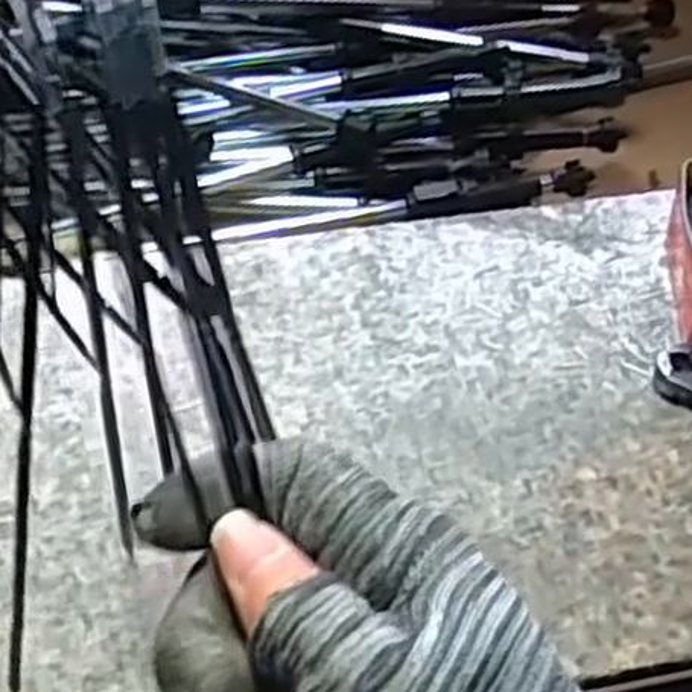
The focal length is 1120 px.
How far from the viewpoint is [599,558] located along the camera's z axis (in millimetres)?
442

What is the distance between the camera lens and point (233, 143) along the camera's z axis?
2.040 feet

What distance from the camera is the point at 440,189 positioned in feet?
1.902

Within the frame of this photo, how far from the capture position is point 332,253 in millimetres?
564

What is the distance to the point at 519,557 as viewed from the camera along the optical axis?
44.3cm

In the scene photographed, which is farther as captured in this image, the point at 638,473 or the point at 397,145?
the point at 397,145

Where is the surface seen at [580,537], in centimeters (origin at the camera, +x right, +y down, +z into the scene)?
(9.5, 7.8, 44.9)

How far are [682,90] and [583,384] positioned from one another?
27.8cm

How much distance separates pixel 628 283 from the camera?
1.786 feet

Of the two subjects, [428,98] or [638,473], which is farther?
[428,98]

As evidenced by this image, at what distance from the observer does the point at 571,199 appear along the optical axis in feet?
1.938

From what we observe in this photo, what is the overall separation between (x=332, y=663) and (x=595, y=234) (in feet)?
1.281

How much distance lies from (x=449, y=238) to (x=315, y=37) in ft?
0.569

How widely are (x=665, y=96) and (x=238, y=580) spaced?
53.6cm

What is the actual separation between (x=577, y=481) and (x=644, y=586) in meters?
0.055

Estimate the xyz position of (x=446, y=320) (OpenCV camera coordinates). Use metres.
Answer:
(0.048, -0.012, 0.531)

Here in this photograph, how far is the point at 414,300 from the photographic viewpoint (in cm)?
54.0

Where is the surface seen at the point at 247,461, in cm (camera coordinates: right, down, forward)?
(-2.2, 2.7, 26.2)

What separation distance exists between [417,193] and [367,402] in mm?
134

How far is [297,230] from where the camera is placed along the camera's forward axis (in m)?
0.585
